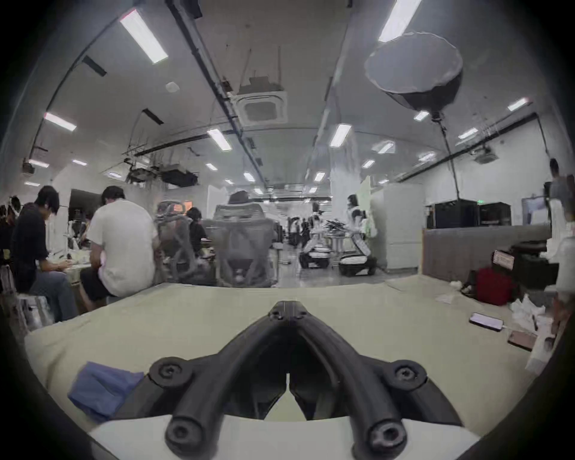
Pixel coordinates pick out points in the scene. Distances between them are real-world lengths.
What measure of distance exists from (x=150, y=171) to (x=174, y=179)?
125.0 cm

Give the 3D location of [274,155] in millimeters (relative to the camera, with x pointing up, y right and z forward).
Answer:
(3372, -609, 7172)

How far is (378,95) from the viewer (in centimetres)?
367.1

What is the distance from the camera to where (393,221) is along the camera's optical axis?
2905 mm

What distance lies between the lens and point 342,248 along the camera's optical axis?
394.2 centimetres

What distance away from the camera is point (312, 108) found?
178.20 inches

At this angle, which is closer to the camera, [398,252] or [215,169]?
[398,252]

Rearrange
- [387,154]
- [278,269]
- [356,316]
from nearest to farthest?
[356,316] < [278,269] < [387,154]

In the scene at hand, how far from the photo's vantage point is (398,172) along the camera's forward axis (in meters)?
6.30

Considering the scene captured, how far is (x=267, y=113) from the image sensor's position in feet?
9.57

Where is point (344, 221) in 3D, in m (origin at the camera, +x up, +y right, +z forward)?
(0.163, 1.022, 2.999)

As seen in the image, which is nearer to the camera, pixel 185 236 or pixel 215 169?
pixel 185 236

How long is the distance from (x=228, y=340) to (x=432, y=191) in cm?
836.1

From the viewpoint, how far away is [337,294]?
0.89 metres

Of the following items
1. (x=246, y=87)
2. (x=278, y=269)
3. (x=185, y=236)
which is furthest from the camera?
(x=246, y=87)

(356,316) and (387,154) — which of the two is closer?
(356,316)

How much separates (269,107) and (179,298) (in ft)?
11.07

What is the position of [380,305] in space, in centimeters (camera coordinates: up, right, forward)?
(-35.2, 43.2, 67.0)

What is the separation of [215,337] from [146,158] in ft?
25.46

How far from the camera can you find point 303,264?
3826 millimetres

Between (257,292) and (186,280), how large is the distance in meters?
0.91

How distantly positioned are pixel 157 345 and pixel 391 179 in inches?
323.50

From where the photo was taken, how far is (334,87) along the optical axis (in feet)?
10.00
